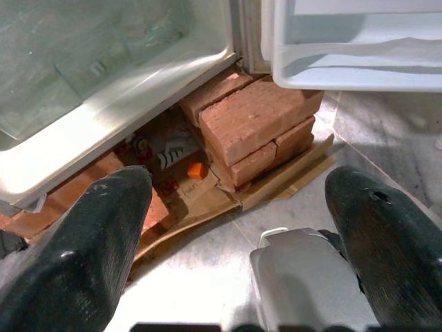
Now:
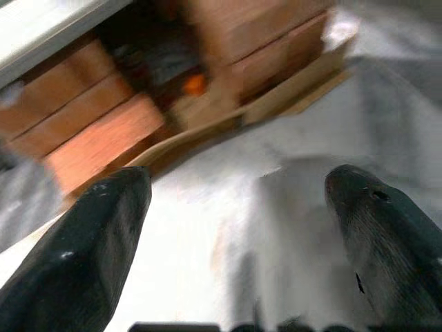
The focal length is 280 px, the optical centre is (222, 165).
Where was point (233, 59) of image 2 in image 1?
[230, 164]
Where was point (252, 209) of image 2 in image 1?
[249, 291]
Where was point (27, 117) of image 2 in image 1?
[49, 217]
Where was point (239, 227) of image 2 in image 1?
[237, 309]
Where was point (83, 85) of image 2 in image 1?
hidden
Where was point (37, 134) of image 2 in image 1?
hidden
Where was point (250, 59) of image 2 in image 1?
[244, 163]
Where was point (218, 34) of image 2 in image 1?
[217, 146]
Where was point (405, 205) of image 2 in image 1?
on the gripper
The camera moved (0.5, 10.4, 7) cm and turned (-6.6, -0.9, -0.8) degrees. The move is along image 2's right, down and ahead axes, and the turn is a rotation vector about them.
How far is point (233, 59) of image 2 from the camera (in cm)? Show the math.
Same point in image 1: (230, 164)
Lens distortion: small
Corrected for the turn = (230, 164) rotated by (6.6, 0.9, 0.8) degrees = (235, 132)
Disparity in y = 132 - 59 = 73 px
Pixels from centre = 132 - 165 = -33 px
Depth = (focal length · move down - pixels from centre · move ahead) / disparity = (280 · 10.4 - (-33) · 7) / 73 = (2912 - (-231)) / 73 = 3143 / 73 = 43.1 cm
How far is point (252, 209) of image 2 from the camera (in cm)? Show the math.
Same point in image 1: (249, 291)
Lens distortion: small
Corrected for the turn = (249, 291) rotated by (6.6, 0.9, 0.8) degrees = (251, 255)
Disparity in y = 255 - 209 = 46 px
Pixels from centre = 255 - 165 = 90 px
Depth = (focal length · move down - pixels from centre · move ahead) / disparity = (280 · 10.4 - 90 · 7) / 46 = (2912 - 630) / 46 = 2282 / 46 = 49.6 cm
